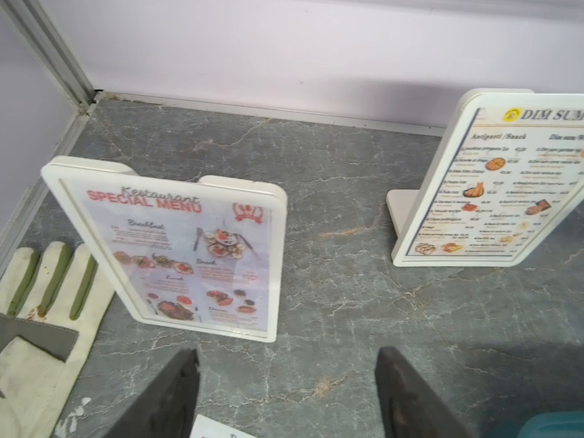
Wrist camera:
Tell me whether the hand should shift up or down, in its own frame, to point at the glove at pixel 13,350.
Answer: down
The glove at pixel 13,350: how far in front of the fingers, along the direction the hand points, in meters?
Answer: 0.157m
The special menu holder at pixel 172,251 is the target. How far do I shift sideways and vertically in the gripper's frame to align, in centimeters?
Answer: left by 8.9cm, down by 5.3cm
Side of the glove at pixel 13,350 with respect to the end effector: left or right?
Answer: left
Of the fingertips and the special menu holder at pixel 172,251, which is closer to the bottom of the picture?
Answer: the fingertips
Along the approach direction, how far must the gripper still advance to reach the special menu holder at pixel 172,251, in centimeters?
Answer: 13.3cm
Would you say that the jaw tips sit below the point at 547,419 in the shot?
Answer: no
